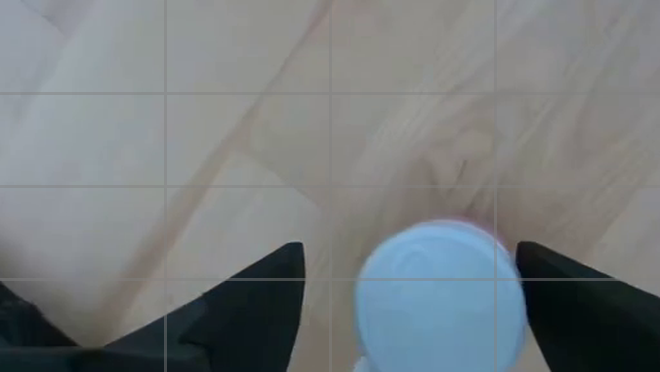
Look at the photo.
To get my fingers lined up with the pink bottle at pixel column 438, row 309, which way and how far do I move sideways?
Right by 4 millimetres
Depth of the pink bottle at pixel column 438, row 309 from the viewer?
89 millimetres
